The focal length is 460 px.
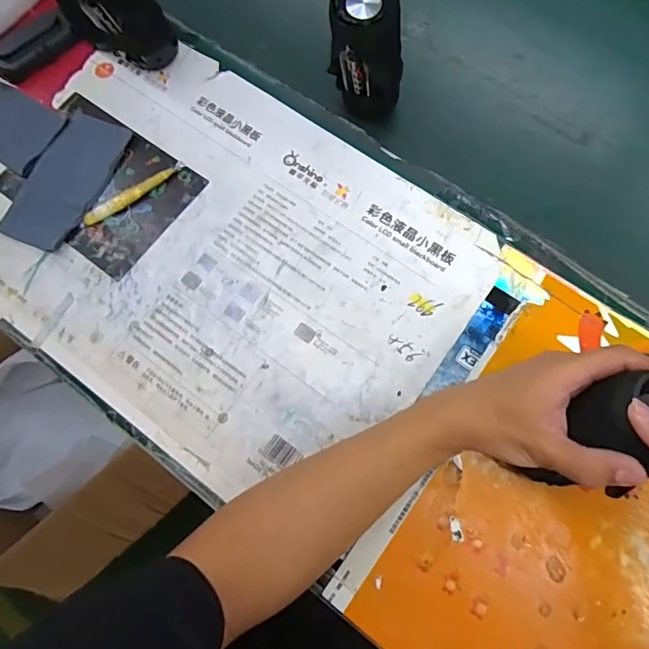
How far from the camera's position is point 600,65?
545 mm

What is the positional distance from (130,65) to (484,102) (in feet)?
1.42

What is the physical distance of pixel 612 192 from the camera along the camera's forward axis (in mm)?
480

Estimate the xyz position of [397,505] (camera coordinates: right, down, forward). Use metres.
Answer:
(0.068, 0.163, 0.421)

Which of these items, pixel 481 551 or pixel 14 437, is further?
pixel 14 437

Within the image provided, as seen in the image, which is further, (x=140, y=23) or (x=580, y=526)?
(x=140, y=23)

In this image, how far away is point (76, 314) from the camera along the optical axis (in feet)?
1.64

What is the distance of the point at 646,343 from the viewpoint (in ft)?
1.38

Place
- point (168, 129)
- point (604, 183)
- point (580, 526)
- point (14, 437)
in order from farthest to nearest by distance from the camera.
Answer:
point (14, 437) → point (168, 129) → point (604, 183) → point (580, 526)

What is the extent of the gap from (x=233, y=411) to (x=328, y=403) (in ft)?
0.30

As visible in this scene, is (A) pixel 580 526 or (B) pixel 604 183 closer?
(A) pixel 580 526

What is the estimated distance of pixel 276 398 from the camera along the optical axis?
45.7 centimetres

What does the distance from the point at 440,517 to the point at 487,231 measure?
0.29m

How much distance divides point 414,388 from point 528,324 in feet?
0.43

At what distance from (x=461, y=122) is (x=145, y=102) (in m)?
0.37

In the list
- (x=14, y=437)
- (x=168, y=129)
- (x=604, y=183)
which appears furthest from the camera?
(x=14, y=437)

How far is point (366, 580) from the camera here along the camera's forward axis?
1.344ft

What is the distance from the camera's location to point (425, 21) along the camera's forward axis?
56.7 centimetres

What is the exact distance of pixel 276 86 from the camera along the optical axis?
531 mm

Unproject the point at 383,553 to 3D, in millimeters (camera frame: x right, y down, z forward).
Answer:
(54, 200, 413)

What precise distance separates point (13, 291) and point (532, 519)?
0.56m

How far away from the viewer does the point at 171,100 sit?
54.5 centimetres

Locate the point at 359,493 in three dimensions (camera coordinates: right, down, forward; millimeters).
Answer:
(29, 129, 359)
